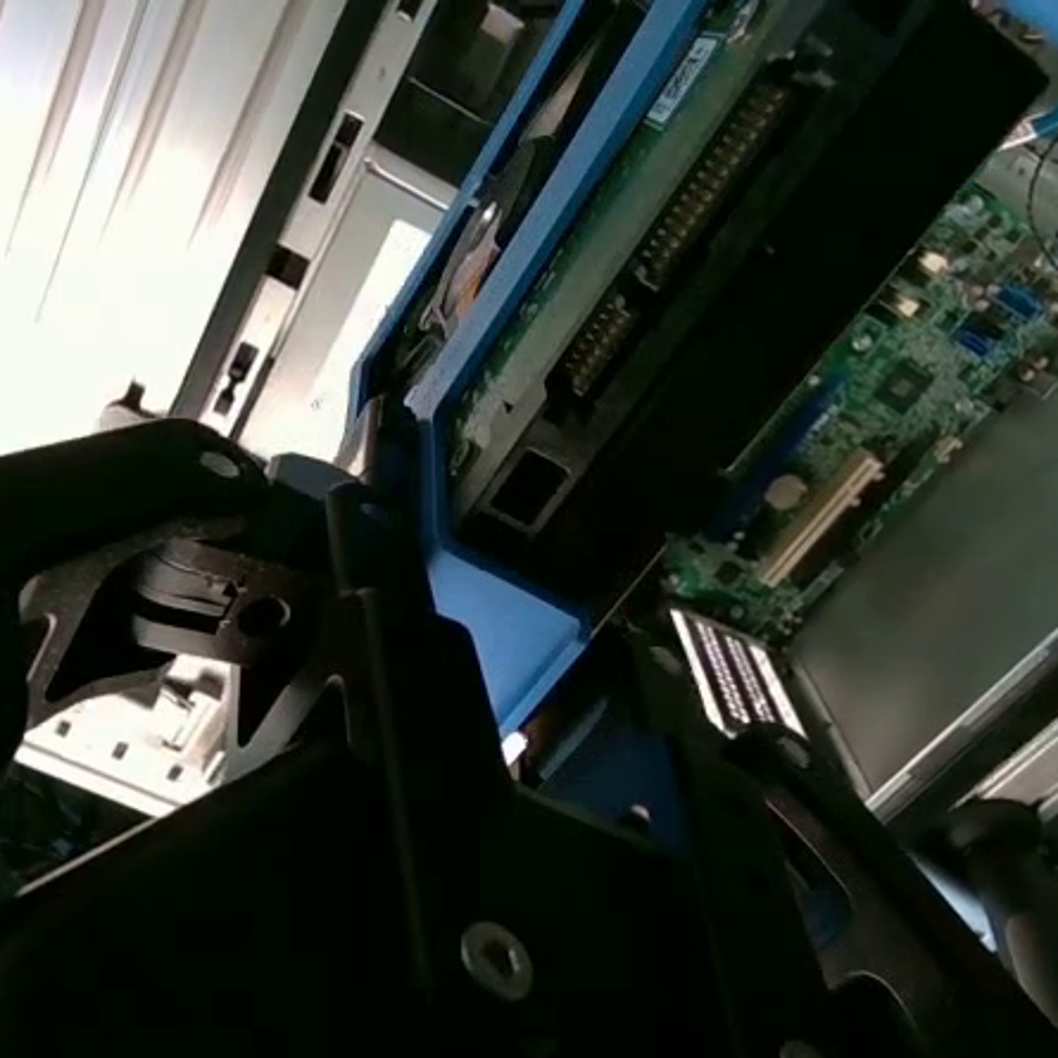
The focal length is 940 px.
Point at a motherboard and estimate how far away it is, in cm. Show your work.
Position in the image: (956, 338)
Endpoints: (730, 623), (1042, 248)
Size in pixels = sqrt((1042 - 730)^2 + (623 - 248)^2) = 488 px
True size: about 23.4 cm
Distance = focal length * true size / size in pixels = 940 * 23.4 / 488 = 45.1 cm
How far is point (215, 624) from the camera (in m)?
0.110
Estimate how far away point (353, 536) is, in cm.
11.1
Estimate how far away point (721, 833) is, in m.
0.093
